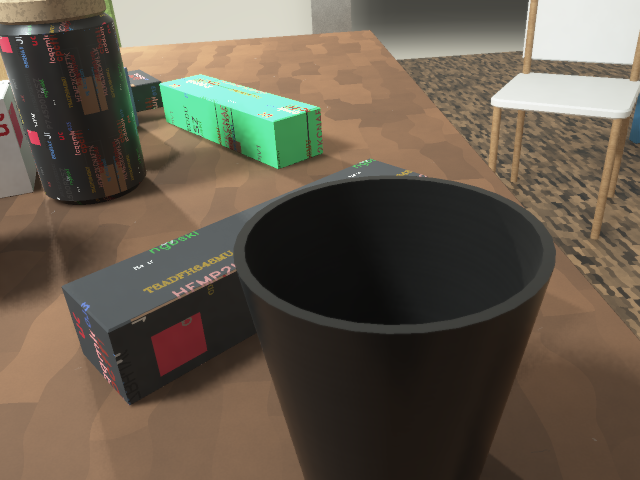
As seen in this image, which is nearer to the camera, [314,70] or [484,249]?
[484,249]

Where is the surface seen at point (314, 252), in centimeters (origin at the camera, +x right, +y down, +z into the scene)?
(-0.2, 0.4, 19.3)

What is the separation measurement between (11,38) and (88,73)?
46 millimetres

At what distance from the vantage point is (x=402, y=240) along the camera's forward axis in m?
0.198

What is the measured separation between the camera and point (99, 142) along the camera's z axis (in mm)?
386

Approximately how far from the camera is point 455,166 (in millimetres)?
431

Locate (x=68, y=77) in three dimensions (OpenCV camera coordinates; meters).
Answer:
(-0.158, -0.102, 0.361)

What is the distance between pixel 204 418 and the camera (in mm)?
223

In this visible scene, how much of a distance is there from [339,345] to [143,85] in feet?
1.787

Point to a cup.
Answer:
(393, 277)

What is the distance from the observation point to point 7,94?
0.419m

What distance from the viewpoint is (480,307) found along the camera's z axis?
186mm

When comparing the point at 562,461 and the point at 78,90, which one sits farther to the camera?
the point at 78,90

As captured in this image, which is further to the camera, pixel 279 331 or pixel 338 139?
pixel 338 139

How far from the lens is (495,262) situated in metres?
0.177

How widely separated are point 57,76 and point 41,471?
0.815 feet

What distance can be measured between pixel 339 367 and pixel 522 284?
0.063 m

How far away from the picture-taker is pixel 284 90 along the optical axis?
65.5cm
